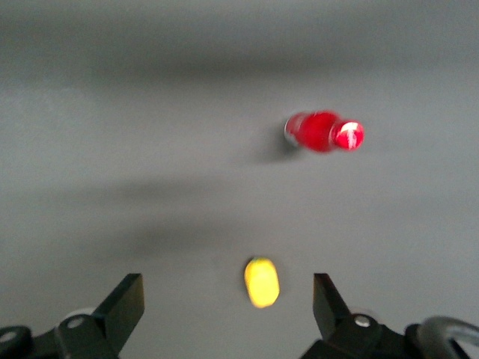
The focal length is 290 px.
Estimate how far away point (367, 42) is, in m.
0.435
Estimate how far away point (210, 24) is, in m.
0.411
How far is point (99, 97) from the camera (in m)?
0.416
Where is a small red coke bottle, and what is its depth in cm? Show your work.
Pixel: (316, 131)
Edge pixels: (324, 111), (324, 152)
Size in the image = 152 − 111 = 41 px
Actual size ≈ 4.7 cm
Distance = focal length × actual size ÷ size in the image = 290 × 4.7 ÷ 41 = 33.2 cm
